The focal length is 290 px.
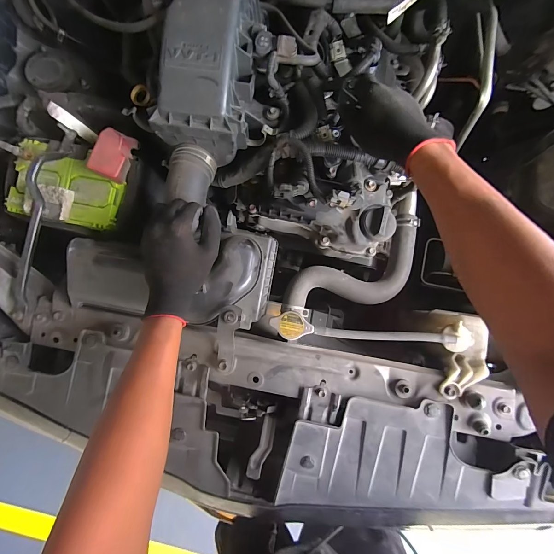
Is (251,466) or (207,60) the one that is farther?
(251,466)

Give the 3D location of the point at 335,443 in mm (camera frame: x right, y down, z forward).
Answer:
(85, 247, 446)

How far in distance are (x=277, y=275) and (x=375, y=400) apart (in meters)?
0.485

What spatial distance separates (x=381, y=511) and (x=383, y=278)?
1.189 ft

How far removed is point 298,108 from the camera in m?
0.469

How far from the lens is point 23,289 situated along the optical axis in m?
0.452

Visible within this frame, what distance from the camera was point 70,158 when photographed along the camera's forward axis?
46.9 cm

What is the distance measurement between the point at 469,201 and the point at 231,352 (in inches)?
13.96

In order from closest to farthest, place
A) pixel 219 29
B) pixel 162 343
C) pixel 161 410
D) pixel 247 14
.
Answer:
pixel 161 410, pixel 162 343, pixel 219 29, pixel 247 14

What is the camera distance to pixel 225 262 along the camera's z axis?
0.414 metres

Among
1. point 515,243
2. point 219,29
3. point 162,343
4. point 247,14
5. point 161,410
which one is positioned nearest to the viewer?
point 515,243

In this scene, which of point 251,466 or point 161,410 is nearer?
point 161,410

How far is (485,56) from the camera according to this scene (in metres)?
0.433

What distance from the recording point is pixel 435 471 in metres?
0.431

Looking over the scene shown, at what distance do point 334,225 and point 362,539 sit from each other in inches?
22.44

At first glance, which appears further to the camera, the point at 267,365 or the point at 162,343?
the point at 267,365

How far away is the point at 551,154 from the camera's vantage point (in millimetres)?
557

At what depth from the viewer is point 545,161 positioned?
562mm

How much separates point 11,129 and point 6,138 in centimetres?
2.4

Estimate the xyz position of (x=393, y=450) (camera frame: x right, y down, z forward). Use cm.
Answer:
(16.8, 25.2, 43.8)

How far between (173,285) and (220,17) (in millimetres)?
350

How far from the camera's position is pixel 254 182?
50.6 centimetres

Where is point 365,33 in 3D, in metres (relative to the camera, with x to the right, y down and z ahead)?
(0.153, -0.425, 0.515)
